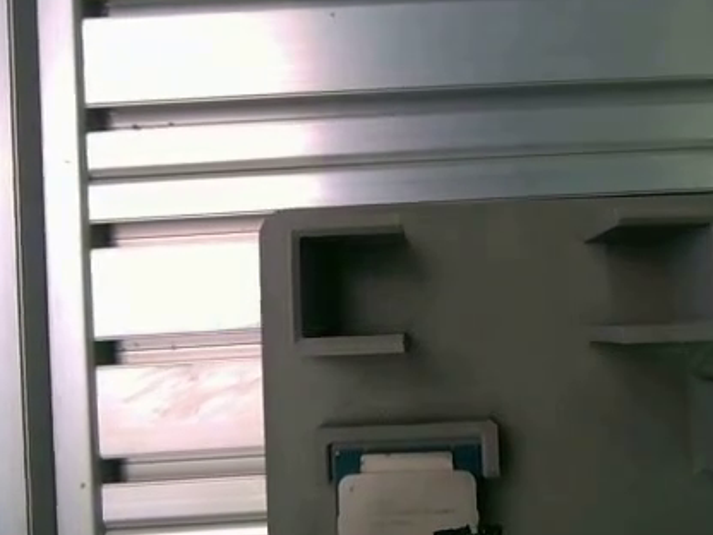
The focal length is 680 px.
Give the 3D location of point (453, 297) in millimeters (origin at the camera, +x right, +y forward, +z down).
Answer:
(32, 224, 10)

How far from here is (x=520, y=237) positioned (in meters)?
0.22

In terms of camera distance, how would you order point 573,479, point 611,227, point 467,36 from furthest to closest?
point 467,36, point 573,479, point 611,227

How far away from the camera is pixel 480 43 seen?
0.24 m

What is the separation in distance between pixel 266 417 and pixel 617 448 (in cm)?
11.7

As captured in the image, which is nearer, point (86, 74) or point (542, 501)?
point (542, 501)

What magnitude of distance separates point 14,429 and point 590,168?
0.21m

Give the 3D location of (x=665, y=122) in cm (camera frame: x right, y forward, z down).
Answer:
(10.8, 22.9, -5.1)

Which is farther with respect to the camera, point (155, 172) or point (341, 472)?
point (155, 172)

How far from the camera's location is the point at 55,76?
0.25 metres

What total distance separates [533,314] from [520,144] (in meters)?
0.06

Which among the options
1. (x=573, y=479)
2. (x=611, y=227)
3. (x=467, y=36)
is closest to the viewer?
(x=611, y=227)

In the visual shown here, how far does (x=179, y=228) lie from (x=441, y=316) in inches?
3.74

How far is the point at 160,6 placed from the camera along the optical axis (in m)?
0.25

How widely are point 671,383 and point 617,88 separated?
0.10m

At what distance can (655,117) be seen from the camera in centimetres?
23.0

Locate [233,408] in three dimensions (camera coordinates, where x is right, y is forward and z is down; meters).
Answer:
(-0.041, 0.234, 0.048)

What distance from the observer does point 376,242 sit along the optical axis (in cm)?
21.2

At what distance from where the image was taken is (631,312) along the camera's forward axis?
0.717 feet

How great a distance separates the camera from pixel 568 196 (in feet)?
0.76

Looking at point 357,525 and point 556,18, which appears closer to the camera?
point 357,525

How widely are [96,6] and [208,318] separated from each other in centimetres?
11.6

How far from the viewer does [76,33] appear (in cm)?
24.8
